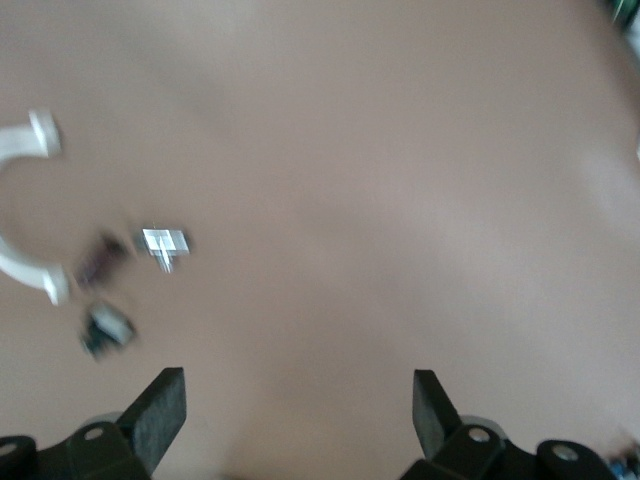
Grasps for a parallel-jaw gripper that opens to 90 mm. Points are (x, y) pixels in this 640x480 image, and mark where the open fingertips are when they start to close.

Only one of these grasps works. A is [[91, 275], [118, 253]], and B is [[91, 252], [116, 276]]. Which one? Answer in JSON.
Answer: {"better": "B", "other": "too_narrow"}

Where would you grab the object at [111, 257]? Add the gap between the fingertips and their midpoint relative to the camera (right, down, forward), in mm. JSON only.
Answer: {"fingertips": [[88, 251], [120, 276]], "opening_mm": 45, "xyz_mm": [-256, 24, 451]}

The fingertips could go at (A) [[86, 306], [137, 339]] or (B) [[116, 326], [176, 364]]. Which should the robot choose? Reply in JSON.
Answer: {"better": "A", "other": "finger_hits_object"}

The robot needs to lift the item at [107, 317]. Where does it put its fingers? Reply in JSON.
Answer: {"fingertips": [[85, 307], [131, 345]]}

